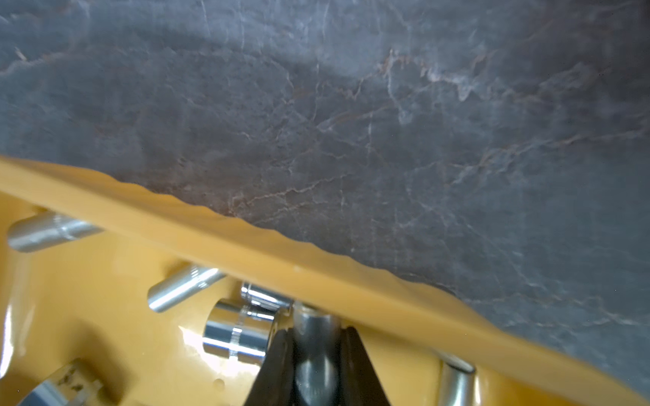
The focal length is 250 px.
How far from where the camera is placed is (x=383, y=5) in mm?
105

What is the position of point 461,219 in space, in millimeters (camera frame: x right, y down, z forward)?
(57, 6, 109)

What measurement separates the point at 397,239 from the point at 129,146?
12.9 cm

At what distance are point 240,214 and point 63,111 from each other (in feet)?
0.323

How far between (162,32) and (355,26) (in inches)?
3.42

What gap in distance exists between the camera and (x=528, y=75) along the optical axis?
0.104 m

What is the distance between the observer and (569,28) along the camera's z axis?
0.102 meters

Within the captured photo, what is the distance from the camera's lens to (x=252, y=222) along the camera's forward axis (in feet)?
0.375

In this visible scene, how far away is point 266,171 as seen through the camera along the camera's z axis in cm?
11.2

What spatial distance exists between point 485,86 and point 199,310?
0.498 feet

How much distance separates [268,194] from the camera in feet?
0.371

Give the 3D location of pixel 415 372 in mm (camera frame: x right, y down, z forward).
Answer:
(38, 67, 110)

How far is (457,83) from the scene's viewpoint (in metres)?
0.106

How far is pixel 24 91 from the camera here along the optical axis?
116 millimetres

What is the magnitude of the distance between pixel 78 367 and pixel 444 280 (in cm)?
16.7

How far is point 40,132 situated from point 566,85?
0.771 ft

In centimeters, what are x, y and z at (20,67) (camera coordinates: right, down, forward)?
(-14.8, -6.1, 11.6)

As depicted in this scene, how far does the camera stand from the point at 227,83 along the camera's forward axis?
111 millimetres
